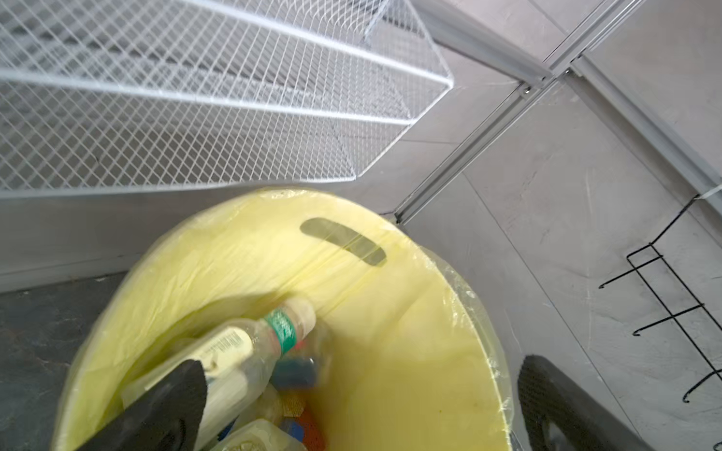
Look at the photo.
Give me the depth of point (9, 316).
35.4 centimetres.

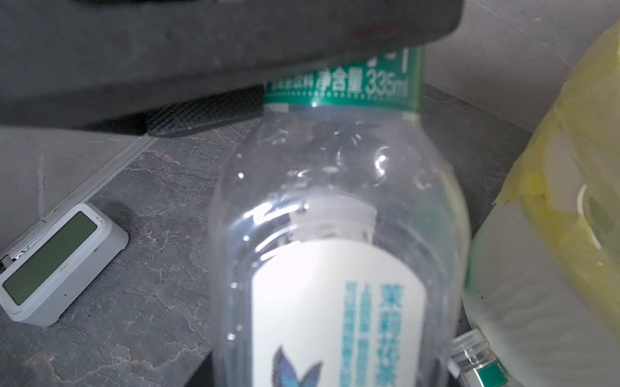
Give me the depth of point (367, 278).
5.6 centimetres.

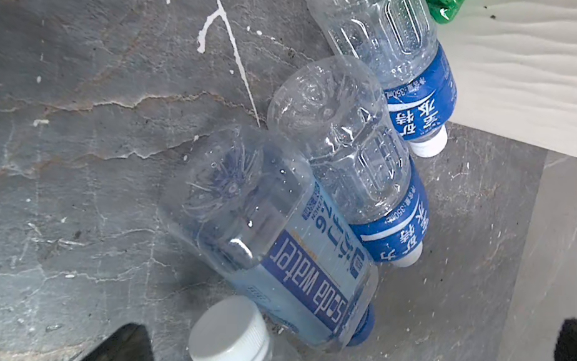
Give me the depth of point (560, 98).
25.5 centimetres.

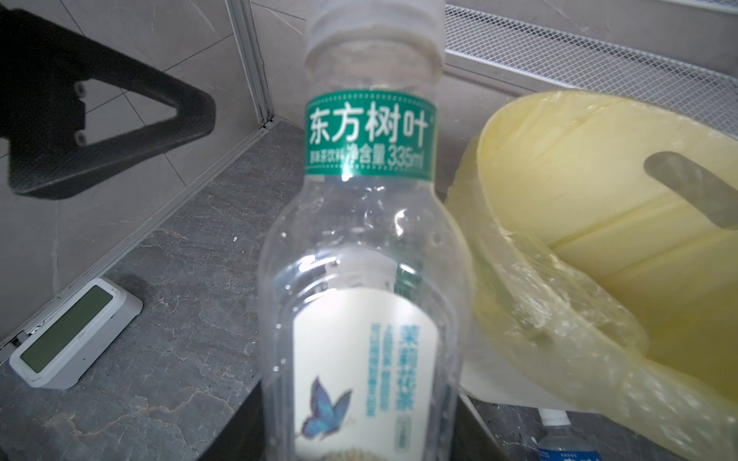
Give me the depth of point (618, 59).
32.1 centimetres.

